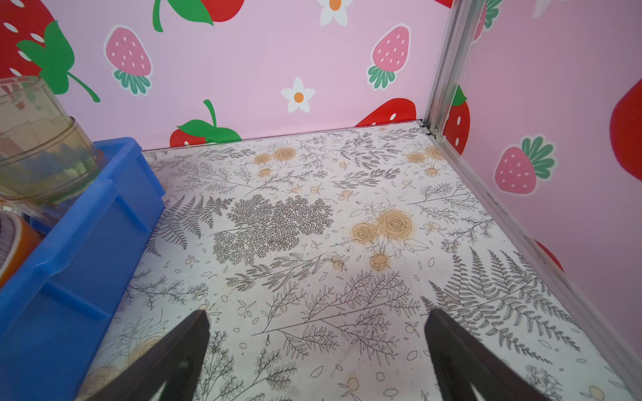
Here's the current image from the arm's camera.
Operator: Pixel [354, 347] vs pixel [519, 249]: is the first one nearer the camera?
Robot: Yep.
Operator: Estimate the extra distance from the camera to pixel [249, 53] compared with pixel [449, 336]. (Unit: millimeters) Leave out the unit.
Robot: 306
Operator: Where along the depth axis is pixel [144, 149], counting from the camera in millimeters? Leave out the unit.
Robot: 480
Operator: Compare the depth of pixel [152, 246] and pixel [535, 300]; which is closer to the camera?
Robot: pixel [535, 300]
